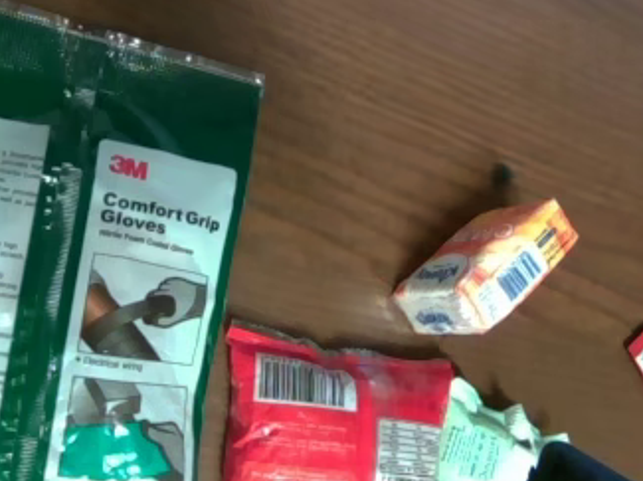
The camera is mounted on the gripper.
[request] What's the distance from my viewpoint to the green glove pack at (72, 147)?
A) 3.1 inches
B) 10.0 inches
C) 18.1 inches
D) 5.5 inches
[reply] B
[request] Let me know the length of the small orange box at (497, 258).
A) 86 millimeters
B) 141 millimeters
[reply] A
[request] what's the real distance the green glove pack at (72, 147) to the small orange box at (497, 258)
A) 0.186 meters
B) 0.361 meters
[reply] A
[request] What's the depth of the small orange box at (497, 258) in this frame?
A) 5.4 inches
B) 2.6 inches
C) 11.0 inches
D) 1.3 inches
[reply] C
